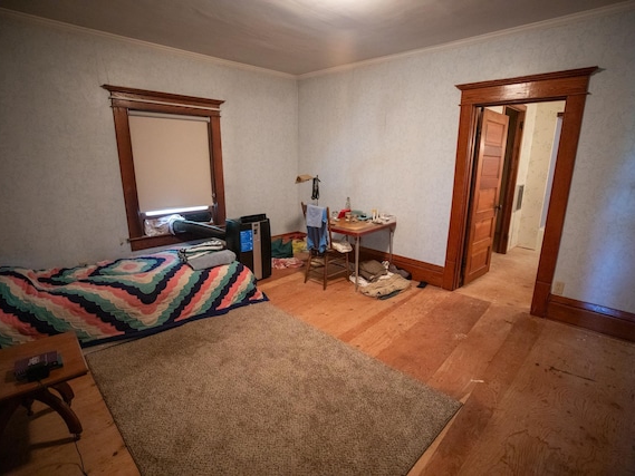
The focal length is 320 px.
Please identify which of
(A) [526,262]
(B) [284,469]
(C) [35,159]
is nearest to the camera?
(B) [284,469]

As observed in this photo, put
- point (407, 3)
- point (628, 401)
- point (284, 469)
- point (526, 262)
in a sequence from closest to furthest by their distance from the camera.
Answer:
1. point (284, 469)
2. point (628, 401)
3. point (407, 3)
4. point (526, 262)

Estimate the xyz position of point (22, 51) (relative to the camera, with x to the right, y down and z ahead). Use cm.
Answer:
(-259, -164, 286)

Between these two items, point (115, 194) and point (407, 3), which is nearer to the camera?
point (407, 3)

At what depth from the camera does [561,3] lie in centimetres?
227

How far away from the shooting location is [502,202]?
188 inches

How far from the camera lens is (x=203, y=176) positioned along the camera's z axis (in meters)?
4.09

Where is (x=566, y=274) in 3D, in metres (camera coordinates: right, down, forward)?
(2.27, 0.34, 2.79)

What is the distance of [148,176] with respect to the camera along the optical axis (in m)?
3.66

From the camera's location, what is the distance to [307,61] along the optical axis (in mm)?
3965

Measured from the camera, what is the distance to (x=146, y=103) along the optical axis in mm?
3511

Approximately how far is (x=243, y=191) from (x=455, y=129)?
9.40ft

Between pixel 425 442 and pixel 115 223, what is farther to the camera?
pixel 115 223

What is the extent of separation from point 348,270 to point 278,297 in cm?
95

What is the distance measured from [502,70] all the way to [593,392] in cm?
272

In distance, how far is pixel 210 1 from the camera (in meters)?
2.38

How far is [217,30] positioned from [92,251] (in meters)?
2.60

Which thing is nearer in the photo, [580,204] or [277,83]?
[580,204]

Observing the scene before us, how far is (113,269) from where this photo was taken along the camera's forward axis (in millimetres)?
3085

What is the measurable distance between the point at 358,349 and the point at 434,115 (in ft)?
8.44

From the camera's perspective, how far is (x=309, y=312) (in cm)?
310

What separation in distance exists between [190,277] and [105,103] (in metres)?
2.02

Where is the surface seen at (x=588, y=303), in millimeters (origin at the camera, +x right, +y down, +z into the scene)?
(2401, 583, 2710)
